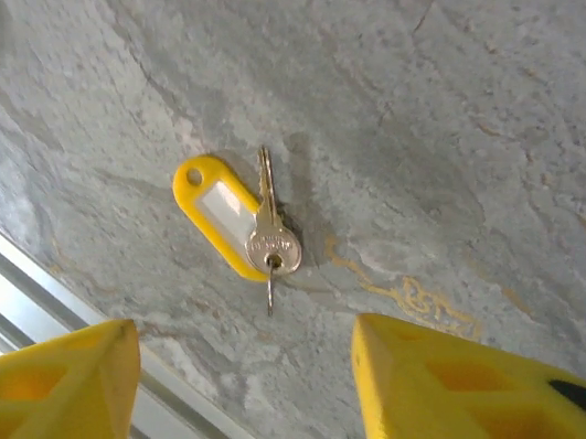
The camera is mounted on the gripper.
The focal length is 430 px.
Is the small silver key positioned to the right of the end effector? Return JSON.
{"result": true}
Is the gripper's aim off from the yellow tag by more than 2 centimeters? Return JSON.
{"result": false}
